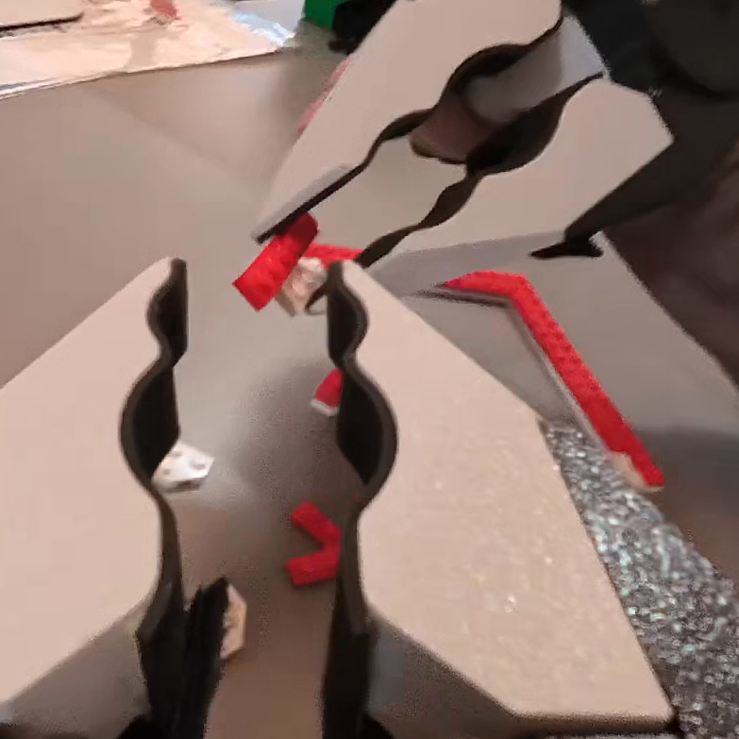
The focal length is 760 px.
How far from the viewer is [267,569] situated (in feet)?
0.700

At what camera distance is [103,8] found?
1.545 ft

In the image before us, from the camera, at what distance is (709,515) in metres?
0.319

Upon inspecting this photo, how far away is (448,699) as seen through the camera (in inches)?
2.72

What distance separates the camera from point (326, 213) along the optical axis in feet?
1.255

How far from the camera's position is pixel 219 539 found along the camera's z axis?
0.700 ft

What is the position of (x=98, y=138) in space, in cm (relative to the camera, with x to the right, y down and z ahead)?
(-13.4, -11.3, 35.0)

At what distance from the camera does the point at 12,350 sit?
0.760 feet

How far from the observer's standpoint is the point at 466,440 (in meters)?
0.095

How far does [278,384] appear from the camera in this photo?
0.272m
